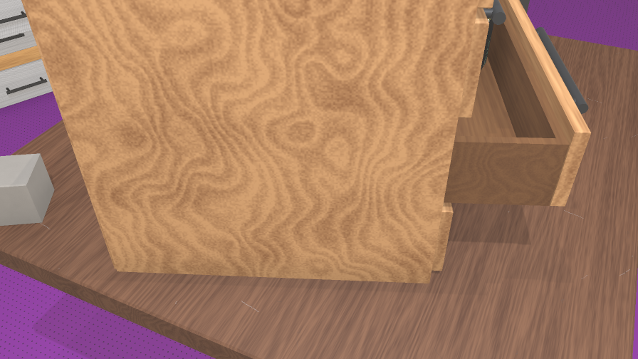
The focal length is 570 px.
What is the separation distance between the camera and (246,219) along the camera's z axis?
49.0 cm

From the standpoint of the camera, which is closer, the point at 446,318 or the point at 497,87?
the point at 446,318

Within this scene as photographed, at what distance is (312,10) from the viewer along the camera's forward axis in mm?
368

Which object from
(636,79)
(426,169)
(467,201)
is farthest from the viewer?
(636,79)

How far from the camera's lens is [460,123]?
56.5 centimetres

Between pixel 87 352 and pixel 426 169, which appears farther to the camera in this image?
pixel 87 352

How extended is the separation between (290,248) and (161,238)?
11.5 cm

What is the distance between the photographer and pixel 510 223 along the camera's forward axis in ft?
1.93

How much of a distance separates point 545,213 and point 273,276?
29.3 cm

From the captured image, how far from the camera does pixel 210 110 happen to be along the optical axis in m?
0.42

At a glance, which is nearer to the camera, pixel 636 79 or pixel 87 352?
pixel 636 79

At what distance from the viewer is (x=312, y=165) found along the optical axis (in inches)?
17.66

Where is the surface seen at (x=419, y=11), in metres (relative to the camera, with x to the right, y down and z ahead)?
(0.064, -0.107, 0.365)

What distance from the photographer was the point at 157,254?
1.721ft

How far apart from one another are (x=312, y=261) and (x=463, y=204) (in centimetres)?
19.0

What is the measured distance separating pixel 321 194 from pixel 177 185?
11.8cm

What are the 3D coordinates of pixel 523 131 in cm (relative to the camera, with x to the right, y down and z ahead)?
(18.7, -4.4, 52.6)

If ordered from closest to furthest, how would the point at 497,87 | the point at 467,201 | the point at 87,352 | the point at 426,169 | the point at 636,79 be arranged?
the point at 426,169 < the point at 467,201 < the point at 497,87 < the point at 636,79 < the point at 87,352

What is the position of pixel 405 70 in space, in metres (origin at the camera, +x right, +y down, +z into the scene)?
(0.059, -0.074, 0.392)

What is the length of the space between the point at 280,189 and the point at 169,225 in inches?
4.30

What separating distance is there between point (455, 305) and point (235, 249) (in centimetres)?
20.2

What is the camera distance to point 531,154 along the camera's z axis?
1.456 ft

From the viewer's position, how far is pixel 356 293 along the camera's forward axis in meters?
0.52
